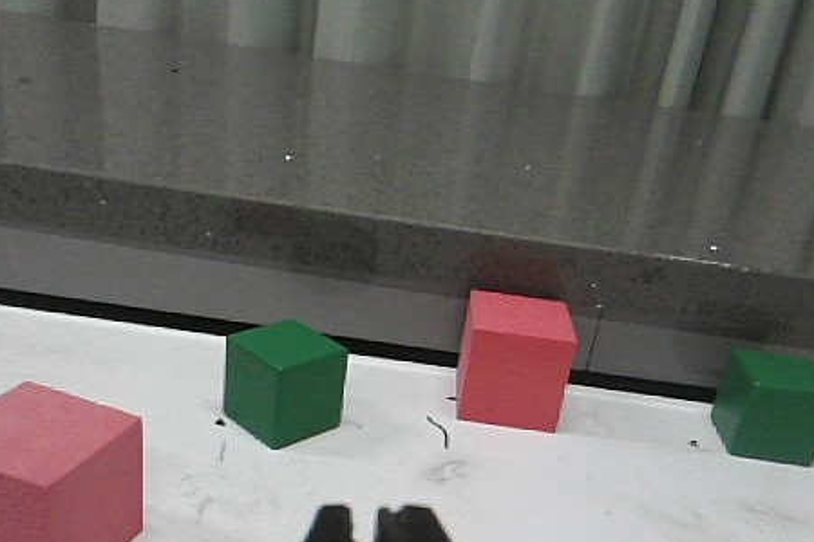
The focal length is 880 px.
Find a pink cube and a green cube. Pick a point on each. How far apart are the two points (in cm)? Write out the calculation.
Pink cube: pixel (31, 481), depth ≈ 32.3 cm
Green cube: pixel (284, 367), depth ≈ 45.2 cm
Difference in the image plane ≈ 8.7 cm
Depth difference = 45.2 - 32.3 = 12.9 cm
Distance = √(difference in the image plane² + depth difference²) = √(8.7² + 12.9²) = 15.6 cm
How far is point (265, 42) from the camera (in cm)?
113.9
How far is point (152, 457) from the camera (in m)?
0.451
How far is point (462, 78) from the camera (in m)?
1.117
